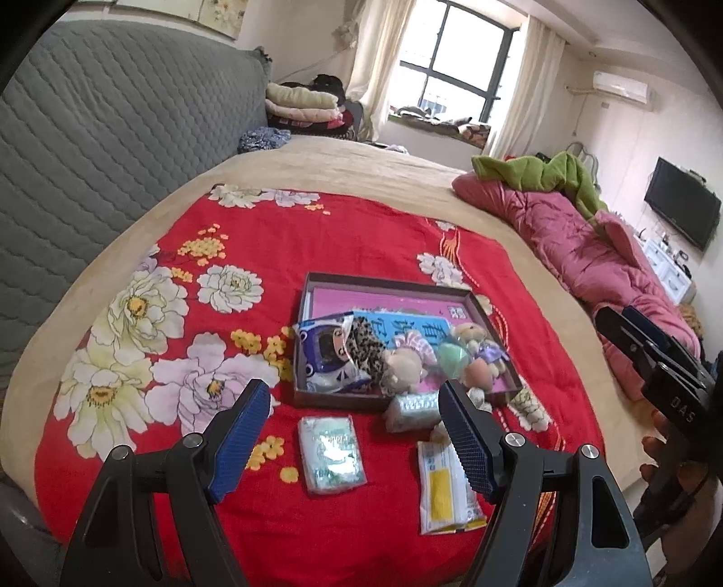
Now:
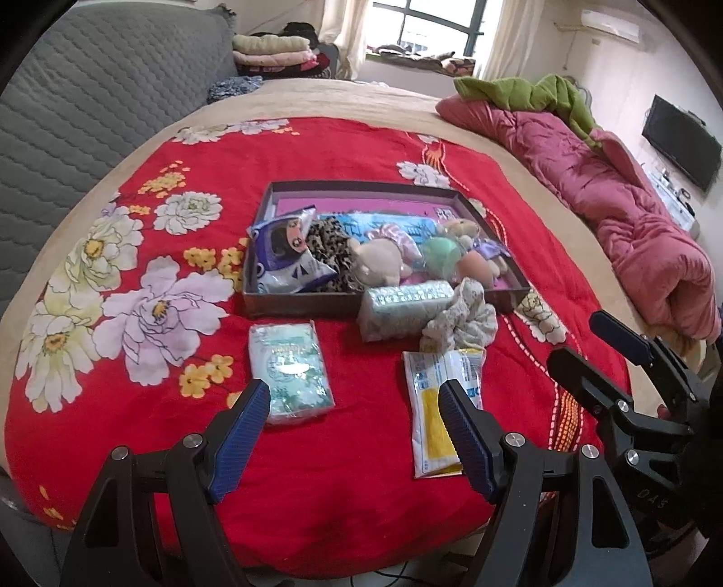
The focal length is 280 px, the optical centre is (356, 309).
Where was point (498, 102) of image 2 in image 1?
[511, 183]
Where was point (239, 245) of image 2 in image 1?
[282, 335]
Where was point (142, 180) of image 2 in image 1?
[181, 239]
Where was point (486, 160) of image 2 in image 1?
[496, 248]
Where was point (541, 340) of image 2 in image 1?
[527, 429]
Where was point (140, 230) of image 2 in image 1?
[185, 299]
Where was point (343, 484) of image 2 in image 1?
[368, 538]
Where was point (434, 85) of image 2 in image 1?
[451, 151]
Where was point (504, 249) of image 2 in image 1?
[505, 352]
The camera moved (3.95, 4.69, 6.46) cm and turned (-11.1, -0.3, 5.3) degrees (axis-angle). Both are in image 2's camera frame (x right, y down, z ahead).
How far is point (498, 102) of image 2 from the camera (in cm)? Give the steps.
In image 1: (511, 183)
Lens distortion: too large to triangulate
Depth by eye: about 74.8 cm
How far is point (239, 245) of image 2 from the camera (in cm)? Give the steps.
In image 1: (282, 335)
Lens distortion: too large to triangulate
Depth by eye: about 30.0 cm
